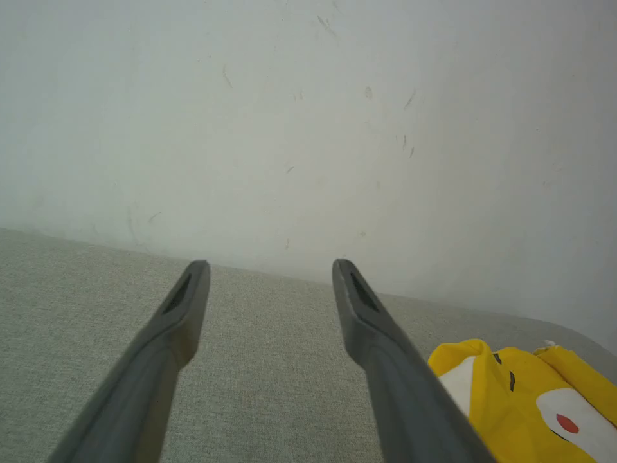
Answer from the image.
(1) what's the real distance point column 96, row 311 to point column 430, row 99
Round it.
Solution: About 50 cm.
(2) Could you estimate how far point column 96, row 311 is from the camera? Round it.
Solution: About 26 cm.
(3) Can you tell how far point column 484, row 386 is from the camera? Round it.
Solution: About 22 cm.
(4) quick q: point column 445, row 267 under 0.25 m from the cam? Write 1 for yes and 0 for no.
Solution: 0
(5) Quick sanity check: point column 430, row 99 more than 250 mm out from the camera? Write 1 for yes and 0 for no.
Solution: 1
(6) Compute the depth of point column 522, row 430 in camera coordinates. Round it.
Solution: About 22 cm.
